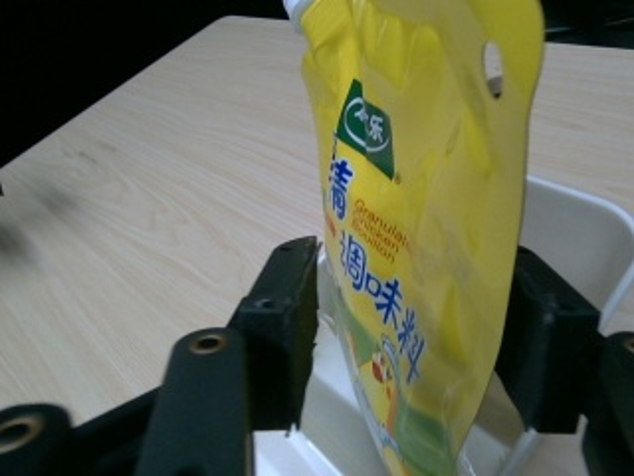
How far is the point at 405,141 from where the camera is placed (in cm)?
8.6

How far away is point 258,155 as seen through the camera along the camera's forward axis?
1.423ft

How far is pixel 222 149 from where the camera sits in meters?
0.463

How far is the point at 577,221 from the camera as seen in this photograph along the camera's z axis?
17.8 centimetres

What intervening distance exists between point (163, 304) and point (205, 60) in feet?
1.394

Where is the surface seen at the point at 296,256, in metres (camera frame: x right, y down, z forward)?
(-0.004, 0.004, 0.095)

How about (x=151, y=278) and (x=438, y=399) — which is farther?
(x=151, y=278)

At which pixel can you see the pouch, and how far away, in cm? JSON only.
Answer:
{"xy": [422, 199], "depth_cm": 8.3}

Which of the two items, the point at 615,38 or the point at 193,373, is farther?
the point at 615,38

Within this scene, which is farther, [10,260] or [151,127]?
[151,127]

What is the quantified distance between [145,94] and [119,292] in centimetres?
36.3

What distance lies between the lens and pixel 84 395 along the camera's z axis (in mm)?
314

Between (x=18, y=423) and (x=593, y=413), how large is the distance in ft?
0.273

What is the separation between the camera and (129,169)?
1.645 ft

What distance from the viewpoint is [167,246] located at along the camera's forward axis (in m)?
0.389

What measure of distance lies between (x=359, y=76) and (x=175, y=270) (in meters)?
0.306

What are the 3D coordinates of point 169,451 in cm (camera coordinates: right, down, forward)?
(-1.6, 2.4, 5.0)

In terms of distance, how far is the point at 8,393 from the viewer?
1.117 ft
